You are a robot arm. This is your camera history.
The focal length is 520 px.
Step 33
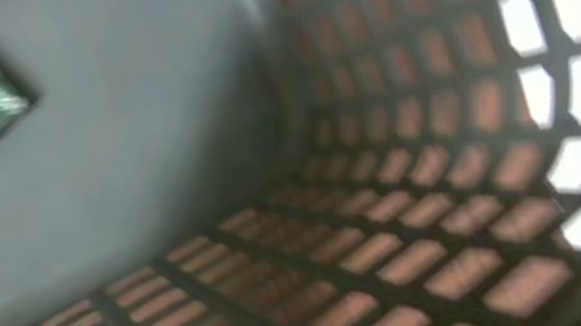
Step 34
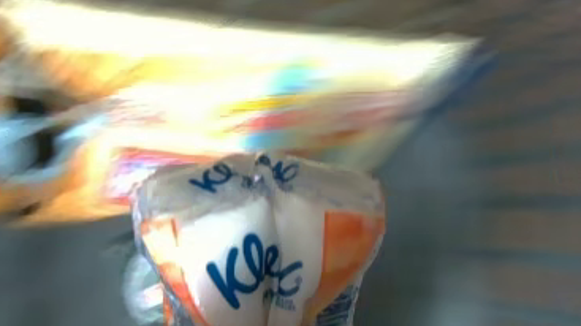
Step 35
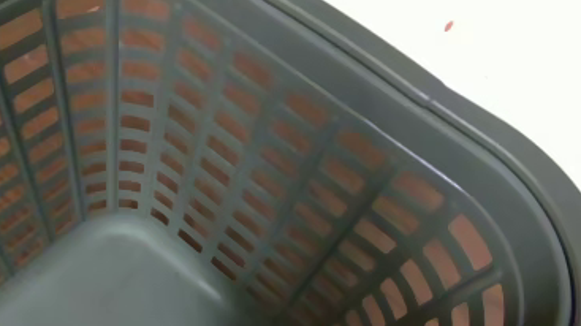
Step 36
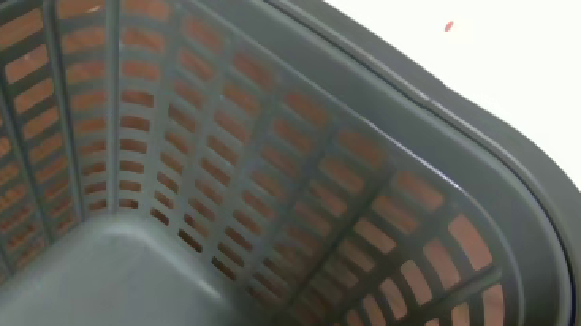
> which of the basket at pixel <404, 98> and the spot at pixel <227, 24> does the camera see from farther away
the spot at pixel <227, 24>
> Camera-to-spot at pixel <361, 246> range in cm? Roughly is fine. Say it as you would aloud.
twenty-six centimetres
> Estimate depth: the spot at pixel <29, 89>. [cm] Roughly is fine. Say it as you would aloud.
twenty-five centimetres
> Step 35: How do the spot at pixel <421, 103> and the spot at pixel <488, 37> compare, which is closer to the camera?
the spot at pixel <421, 103>
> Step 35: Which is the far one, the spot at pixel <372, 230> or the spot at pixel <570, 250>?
the spot at pixel <372, 230>
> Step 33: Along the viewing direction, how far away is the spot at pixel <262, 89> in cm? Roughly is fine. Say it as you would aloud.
thirty-two centimetres
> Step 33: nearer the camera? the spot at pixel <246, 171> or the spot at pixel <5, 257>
the spot at pixel <5, 257>
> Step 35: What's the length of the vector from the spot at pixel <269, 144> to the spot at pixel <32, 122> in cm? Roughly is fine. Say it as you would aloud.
thirteen centimetres
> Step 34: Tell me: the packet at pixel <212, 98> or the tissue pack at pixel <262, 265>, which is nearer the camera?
the tissue pack
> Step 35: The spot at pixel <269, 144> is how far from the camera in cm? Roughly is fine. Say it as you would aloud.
twenty-seven centimetres
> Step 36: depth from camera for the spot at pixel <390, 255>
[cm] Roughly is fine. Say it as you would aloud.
twenty-five centimetres
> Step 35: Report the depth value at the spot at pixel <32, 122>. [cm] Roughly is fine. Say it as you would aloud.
twenty-seven centimetres
